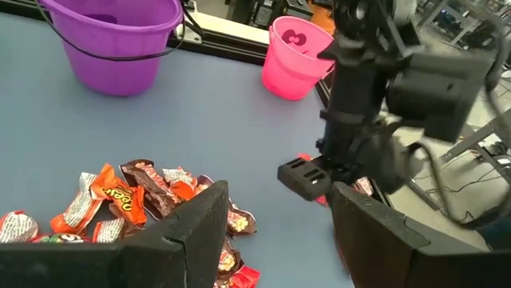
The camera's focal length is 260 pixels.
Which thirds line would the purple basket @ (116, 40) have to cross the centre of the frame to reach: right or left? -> right
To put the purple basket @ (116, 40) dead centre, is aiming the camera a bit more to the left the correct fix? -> yes
